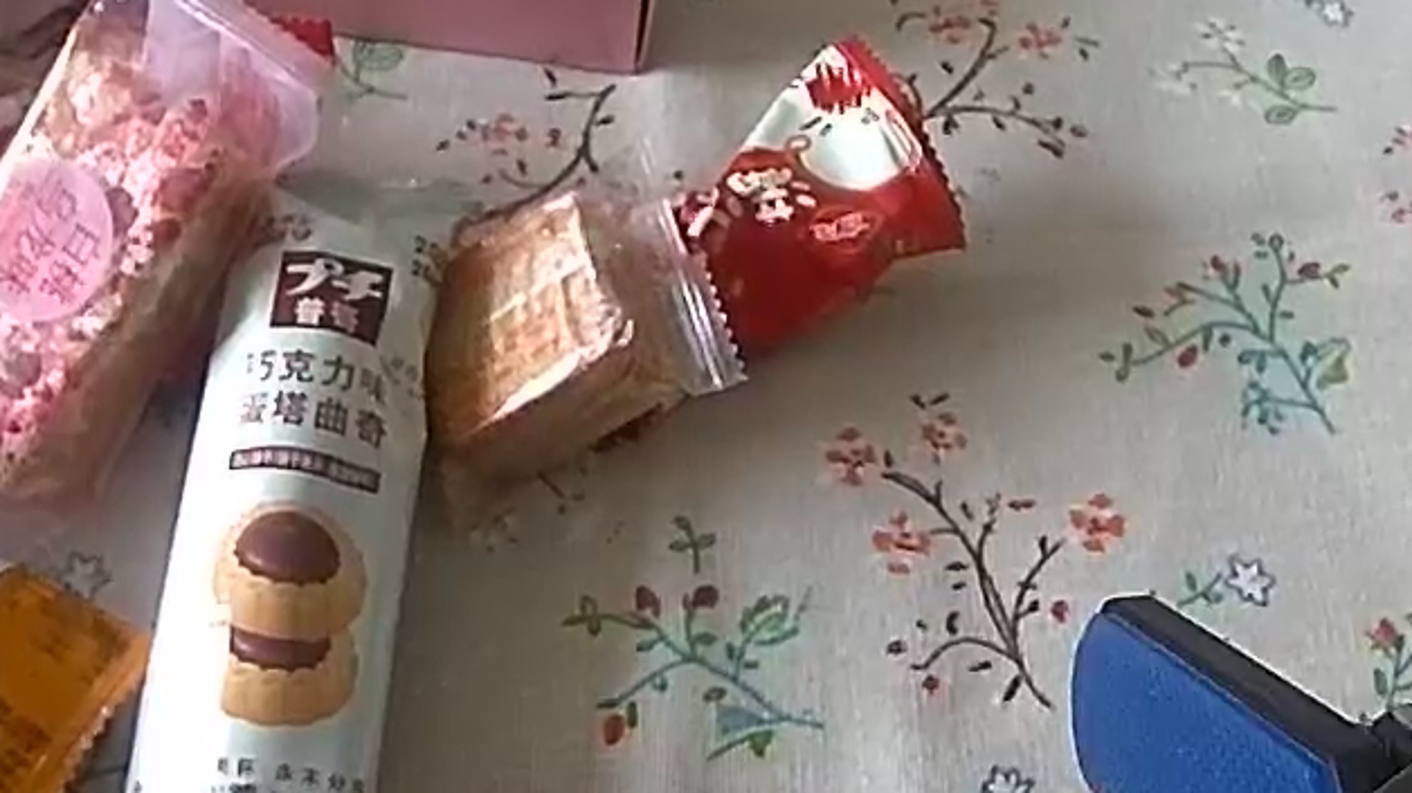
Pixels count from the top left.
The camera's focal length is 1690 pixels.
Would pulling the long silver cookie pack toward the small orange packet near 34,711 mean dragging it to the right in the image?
no
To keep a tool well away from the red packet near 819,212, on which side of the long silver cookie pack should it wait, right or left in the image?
left
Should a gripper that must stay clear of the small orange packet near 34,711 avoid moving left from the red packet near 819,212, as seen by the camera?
yes
